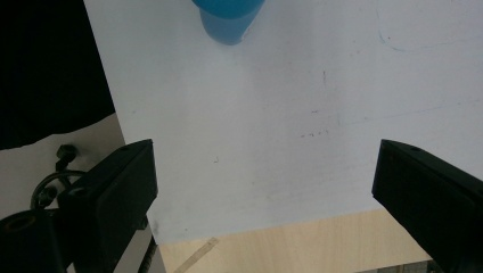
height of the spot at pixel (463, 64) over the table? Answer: 0.0 cm
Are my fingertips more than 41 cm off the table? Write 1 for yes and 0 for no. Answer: 0
